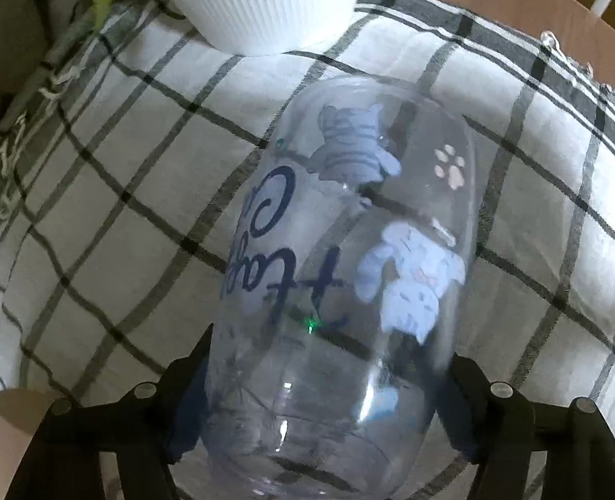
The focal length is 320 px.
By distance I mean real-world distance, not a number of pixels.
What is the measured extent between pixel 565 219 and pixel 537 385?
82 mm

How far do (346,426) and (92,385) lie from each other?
0.143 meters

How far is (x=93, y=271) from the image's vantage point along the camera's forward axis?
0.143 metres

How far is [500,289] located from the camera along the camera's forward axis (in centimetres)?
11.7

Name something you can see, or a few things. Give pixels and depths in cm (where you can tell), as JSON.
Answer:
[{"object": "checked cloth", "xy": [584, 217], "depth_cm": 11.6}, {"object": "clear plastic cup", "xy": [346, 257]}]

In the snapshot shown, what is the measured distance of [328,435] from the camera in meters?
0.068

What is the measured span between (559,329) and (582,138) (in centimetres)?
11.4

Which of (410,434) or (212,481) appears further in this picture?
(212,481)

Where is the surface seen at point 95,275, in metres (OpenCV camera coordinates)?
(-0.114, 0.014, 0.142)

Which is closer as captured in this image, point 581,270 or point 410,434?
point 410,434

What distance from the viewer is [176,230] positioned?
141 millimetres

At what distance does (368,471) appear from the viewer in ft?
0.227

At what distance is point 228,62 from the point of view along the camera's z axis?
0.528ft

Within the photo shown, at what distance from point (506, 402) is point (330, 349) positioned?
5.0 cm

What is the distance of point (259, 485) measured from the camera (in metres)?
0.070

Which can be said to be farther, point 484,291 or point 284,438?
point 484,291

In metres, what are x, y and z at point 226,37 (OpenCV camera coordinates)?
(-0.048, -0.122, 0.148)

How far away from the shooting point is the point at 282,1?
12.1 centimetres
